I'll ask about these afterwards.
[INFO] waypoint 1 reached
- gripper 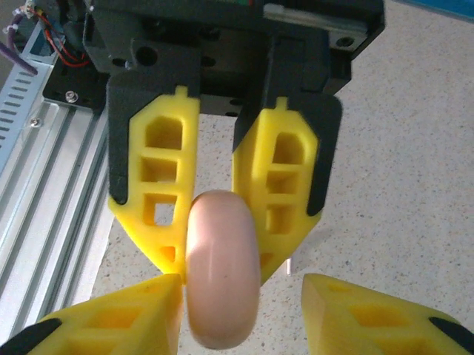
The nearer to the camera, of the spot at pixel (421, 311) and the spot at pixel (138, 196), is the spot at pixel (421, 311).
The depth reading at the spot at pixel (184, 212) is 90 millimeters.
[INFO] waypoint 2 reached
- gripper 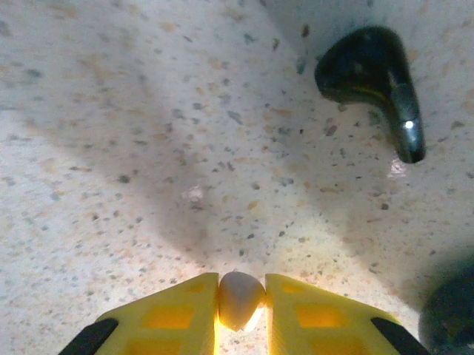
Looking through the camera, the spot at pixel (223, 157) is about 80 millimeters away.
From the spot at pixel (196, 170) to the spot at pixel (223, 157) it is 9 millimeters.
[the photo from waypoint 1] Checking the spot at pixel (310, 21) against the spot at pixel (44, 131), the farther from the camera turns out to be the spot at pixel (44, 131).
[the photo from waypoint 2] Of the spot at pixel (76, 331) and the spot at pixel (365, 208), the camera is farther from the spot at pixel (76, 331).
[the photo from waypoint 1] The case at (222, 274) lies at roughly 74 millimeters from the camera.
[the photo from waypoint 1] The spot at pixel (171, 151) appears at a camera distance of 86 millimeters.
